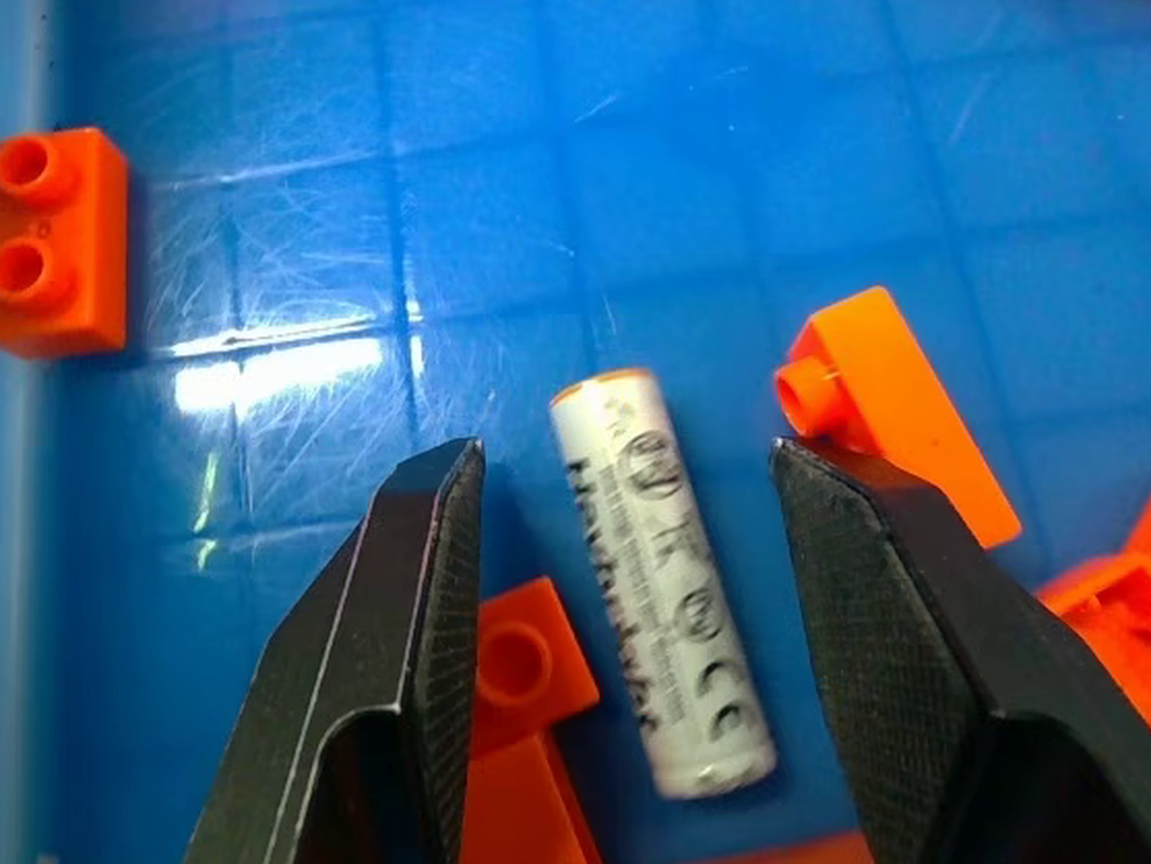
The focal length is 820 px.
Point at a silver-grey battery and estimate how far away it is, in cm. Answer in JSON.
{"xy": [662, 590], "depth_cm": 9.8}
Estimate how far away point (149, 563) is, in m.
0.112
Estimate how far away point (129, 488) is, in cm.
11.5
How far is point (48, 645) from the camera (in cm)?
10.8
